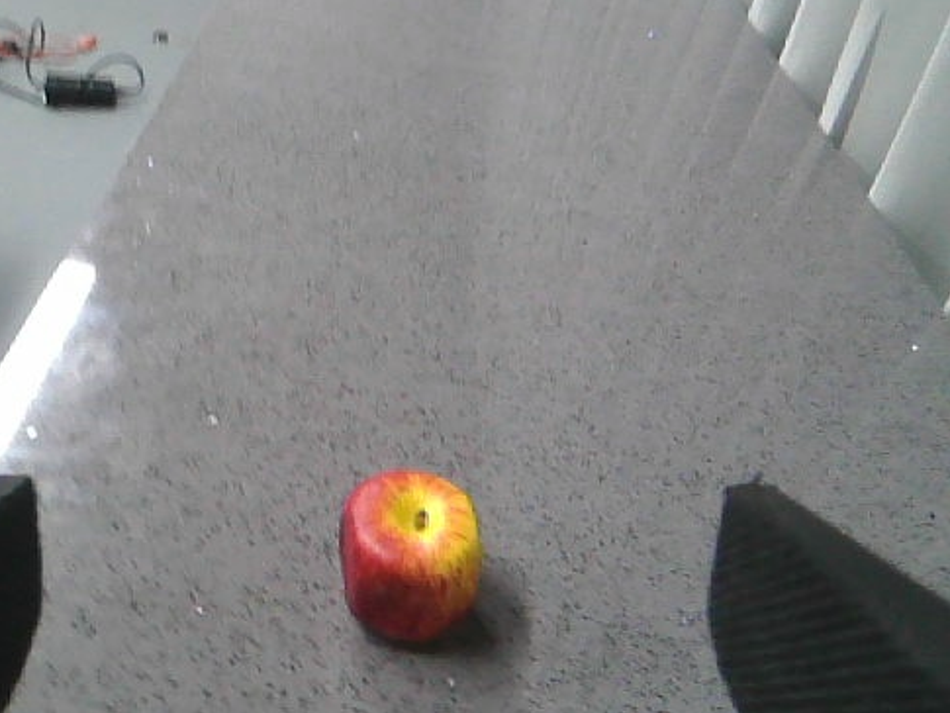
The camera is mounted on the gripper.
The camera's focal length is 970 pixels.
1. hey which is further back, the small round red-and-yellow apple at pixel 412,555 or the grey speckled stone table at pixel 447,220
the grey speckled stone table
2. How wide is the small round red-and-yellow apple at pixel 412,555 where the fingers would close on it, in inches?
approx. 2.5 inches
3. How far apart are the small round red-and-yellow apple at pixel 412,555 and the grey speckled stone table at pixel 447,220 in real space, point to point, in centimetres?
approx. 40.0 centimetres
